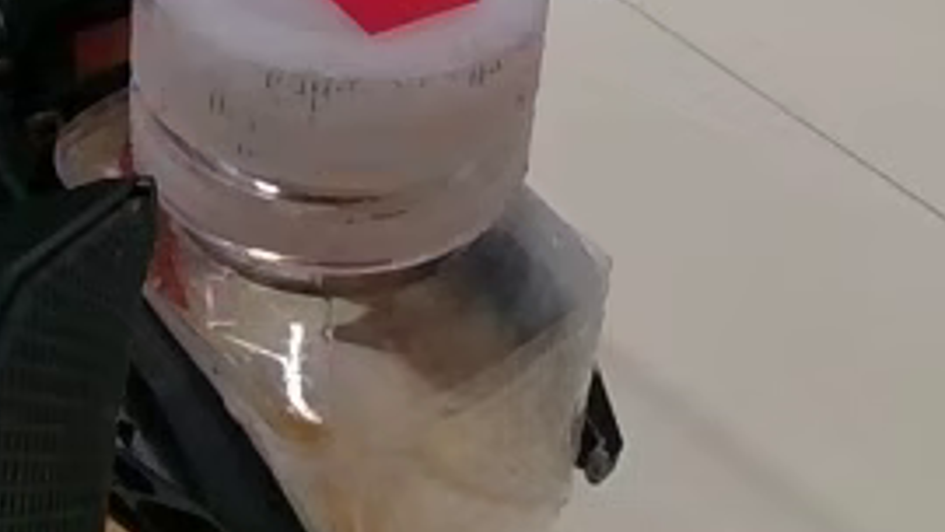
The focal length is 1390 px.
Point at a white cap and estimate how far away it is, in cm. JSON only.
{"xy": [320, 141], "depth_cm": 11.9}
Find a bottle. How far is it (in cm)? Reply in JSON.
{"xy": [390, 313], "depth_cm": 13.2}
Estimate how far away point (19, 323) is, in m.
0.075
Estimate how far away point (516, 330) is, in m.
0.137
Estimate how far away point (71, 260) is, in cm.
8.5
